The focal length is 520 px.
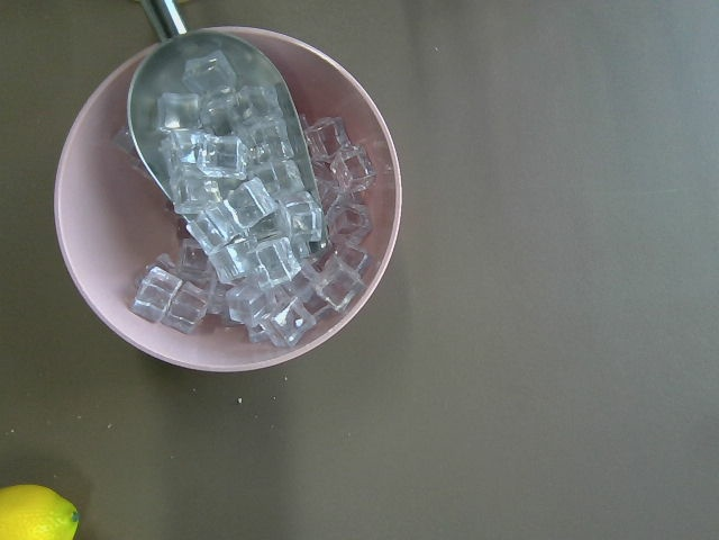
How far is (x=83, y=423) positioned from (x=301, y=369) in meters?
0.166

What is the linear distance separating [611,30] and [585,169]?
11.1cm

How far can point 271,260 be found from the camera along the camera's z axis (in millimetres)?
303

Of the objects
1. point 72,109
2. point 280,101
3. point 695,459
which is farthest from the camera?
point 72,109

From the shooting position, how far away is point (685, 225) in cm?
38.7

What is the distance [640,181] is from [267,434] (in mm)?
335

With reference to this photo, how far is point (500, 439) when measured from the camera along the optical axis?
37.8 centimetres

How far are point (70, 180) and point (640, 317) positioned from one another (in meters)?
0.394

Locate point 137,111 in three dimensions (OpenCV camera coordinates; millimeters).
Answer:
(-128, -90, 298)

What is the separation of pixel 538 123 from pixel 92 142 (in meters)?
0.310

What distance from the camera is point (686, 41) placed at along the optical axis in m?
0.397

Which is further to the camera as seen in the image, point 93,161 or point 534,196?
point 534,196

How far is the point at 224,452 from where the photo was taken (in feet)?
1.247

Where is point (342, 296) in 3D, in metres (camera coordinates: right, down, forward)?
(-0.011, 0.017, 0.312)

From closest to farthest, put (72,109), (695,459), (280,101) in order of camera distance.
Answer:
(280,101)
(695,459)
(72,109)

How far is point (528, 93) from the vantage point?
39.6 centimetres

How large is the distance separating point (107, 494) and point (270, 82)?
1.028 ft

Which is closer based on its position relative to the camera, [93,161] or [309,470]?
[93,161]

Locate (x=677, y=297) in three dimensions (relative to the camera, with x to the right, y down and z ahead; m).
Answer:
(0.234, 0.022, 0.383)

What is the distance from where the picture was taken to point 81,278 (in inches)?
11.67

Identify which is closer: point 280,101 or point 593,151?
point 280,101

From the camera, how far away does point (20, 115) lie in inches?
15.80

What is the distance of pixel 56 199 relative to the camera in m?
0.297
